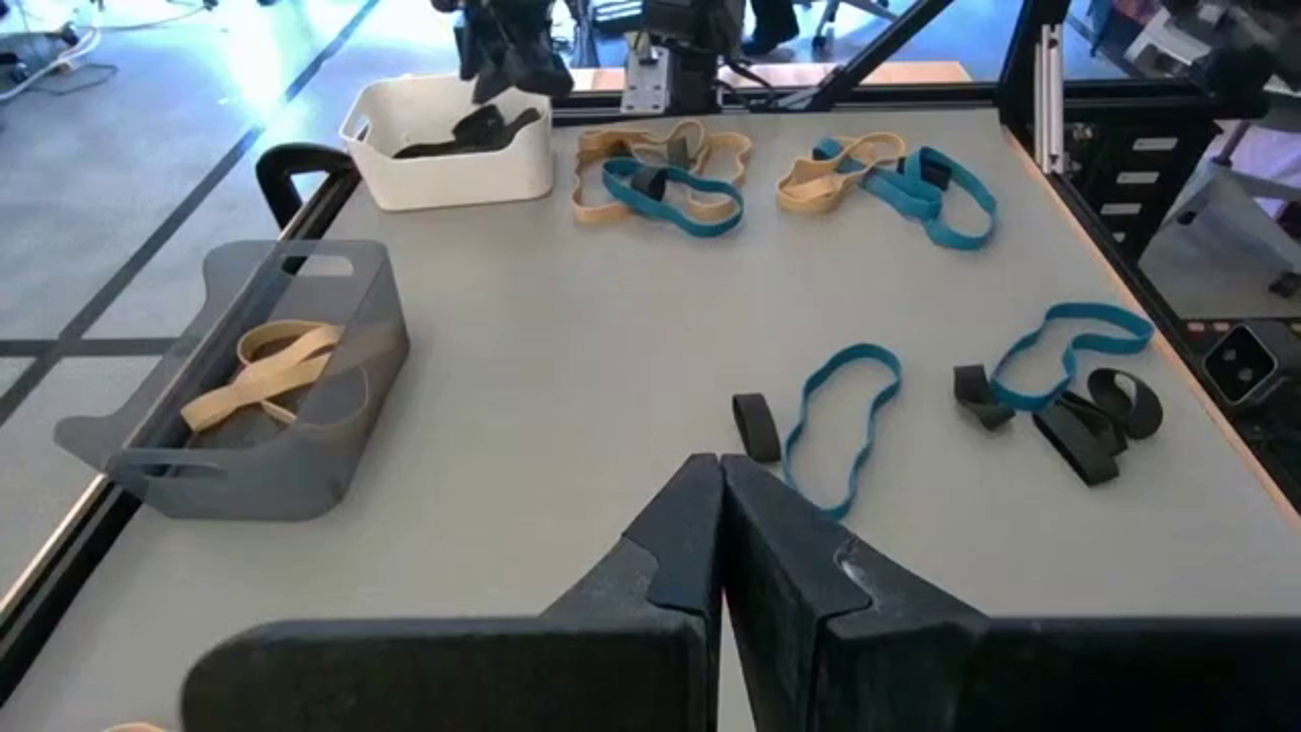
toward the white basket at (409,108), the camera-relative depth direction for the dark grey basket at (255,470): farther
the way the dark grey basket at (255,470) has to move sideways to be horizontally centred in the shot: right.
